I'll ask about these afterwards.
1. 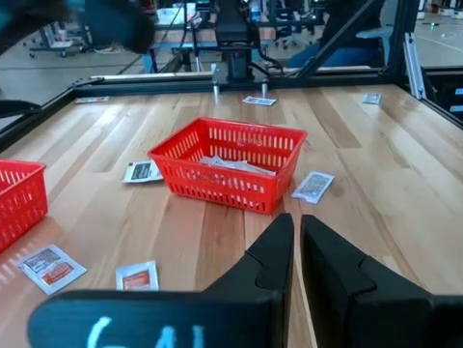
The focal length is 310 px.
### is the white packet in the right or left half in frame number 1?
left

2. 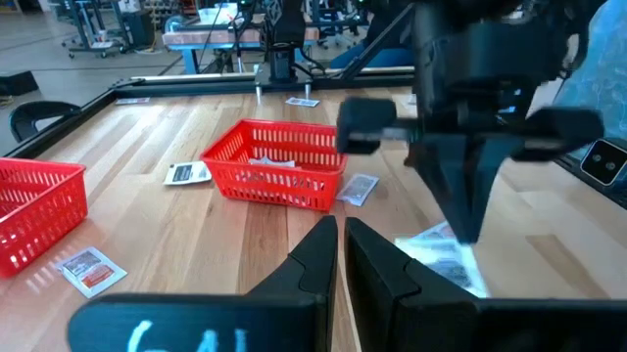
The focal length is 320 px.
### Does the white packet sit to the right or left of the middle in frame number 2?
left

